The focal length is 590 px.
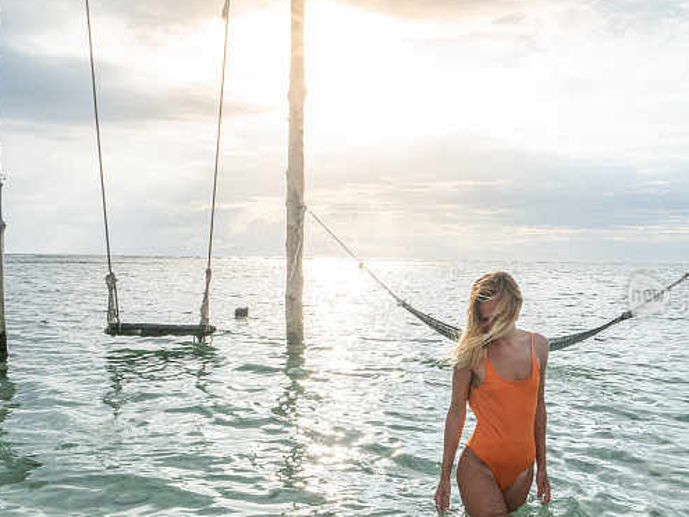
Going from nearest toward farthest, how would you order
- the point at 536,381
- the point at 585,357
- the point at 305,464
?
the point at 536,381
the point at 305,464
the point at 585,357

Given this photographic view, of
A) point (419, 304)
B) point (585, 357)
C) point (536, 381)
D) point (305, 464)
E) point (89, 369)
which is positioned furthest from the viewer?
point (419, 304)

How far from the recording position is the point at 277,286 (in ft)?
159

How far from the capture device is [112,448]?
6.92 metres

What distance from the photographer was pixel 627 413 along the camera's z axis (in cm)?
869

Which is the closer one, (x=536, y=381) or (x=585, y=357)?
(x=536, y=381)

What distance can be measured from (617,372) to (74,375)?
1077 cm

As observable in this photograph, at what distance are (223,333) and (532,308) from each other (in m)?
16.6

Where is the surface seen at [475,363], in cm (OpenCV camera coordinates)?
(93, 74, 409)

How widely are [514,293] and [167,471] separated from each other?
13.7ft

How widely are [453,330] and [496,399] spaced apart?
5354mm

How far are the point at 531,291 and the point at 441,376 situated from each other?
114ft

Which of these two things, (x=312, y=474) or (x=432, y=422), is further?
(x=432, y=422)

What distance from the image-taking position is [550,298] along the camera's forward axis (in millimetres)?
35908

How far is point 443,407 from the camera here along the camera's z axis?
9.20 m

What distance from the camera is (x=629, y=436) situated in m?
7.48

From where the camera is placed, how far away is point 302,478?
599 centimetres

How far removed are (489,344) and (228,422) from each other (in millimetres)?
5031

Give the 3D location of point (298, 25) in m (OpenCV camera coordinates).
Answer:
(-0.91, -4.72, 12.51)

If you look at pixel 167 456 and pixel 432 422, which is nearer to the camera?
pixel 167 456

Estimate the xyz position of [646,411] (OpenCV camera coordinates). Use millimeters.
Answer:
(4686, 2379, 8765)

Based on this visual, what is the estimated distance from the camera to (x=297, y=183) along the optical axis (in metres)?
12.6

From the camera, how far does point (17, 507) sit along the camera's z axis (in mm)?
5192
